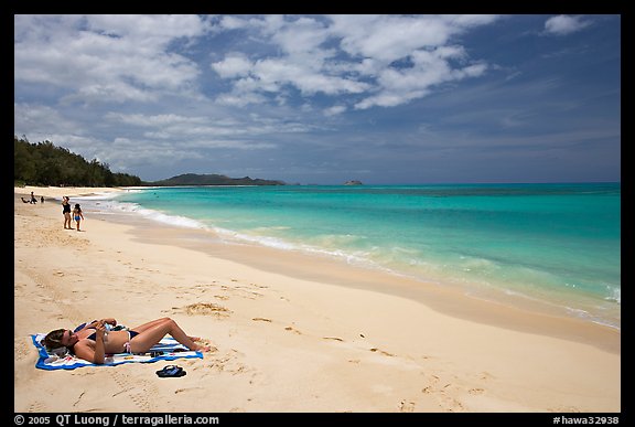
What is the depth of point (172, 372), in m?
4.195
